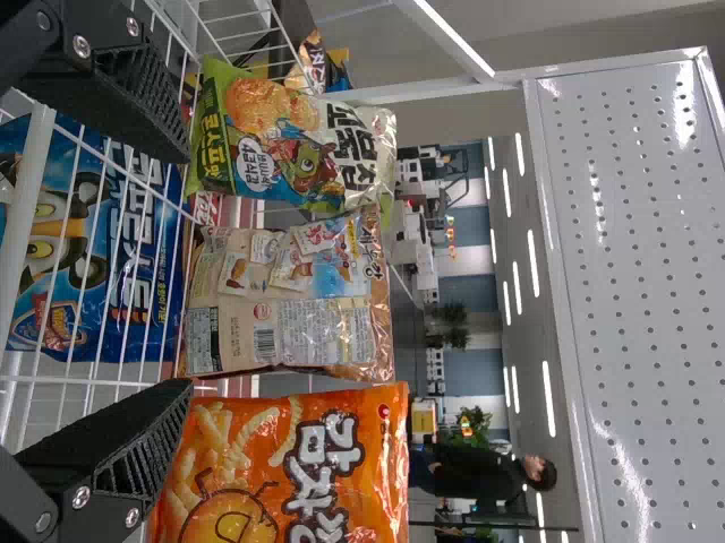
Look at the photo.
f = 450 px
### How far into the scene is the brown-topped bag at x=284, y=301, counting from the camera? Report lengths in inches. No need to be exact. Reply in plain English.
The brown-topped bag at x=284, y=301 has a depth from the camera of 15 in.

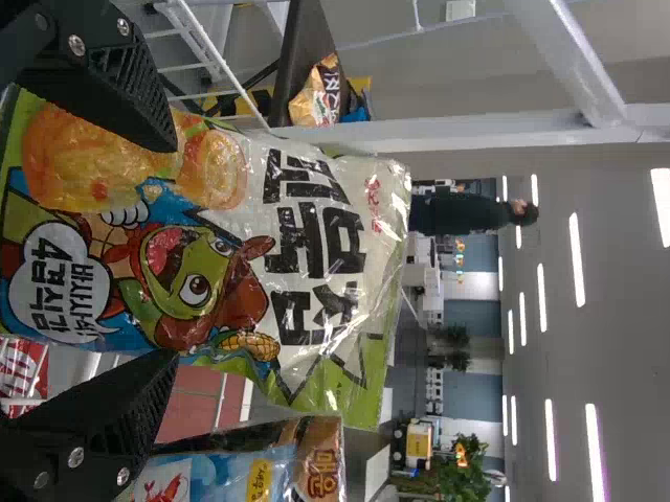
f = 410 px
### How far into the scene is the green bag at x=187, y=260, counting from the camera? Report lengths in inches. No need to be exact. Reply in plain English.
The green bag at x=187, y=260 has a depth from the camera of 7 in.

